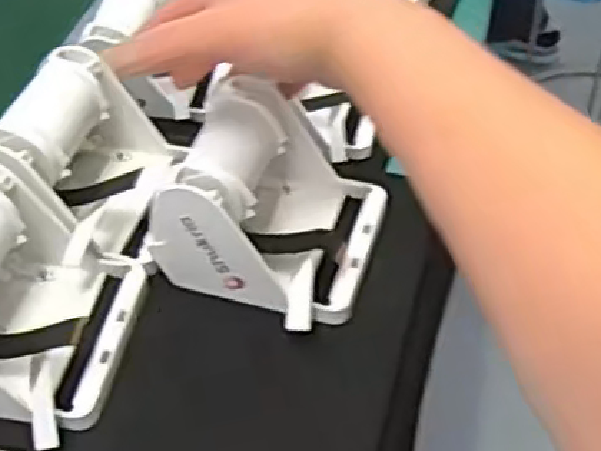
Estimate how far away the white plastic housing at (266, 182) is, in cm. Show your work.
Endpoints: (155, 193), (363, 276)
Real span ≈ 11.4 cm
Apparent span = √((363 − 155)² + (276 − 193)²) = 224 px
Focal length ≈ 910 px
Depth = focal length × real span ÷ apparent span = 910 × 11.4 ÷ 224 = 46.3 cm
